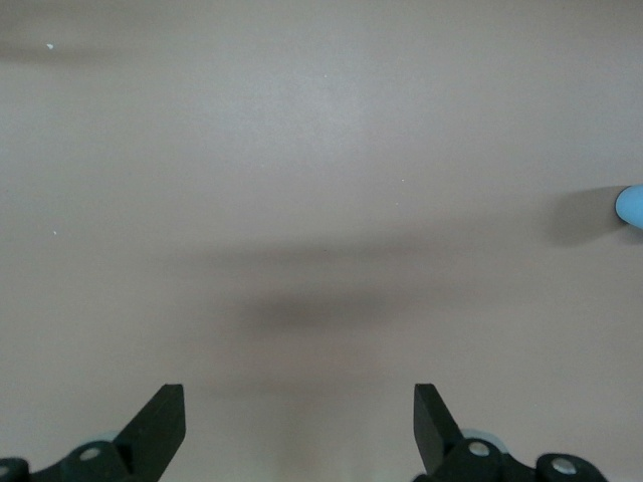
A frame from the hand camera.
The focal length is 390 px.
closer one? point x=113, y=41 / point x=599, y=318
Tell me briefly. -> Point x=113, y=41 sits closer.
How far apart, point to point, are point x=312, y=425 and point x=599, y=318? Tell me briefly. -> My estimate is 19.0 inches.
What's the distance from my viewpoint to point x=481, y=329? Tell me briefly. -> Maybe 23.6 inches.
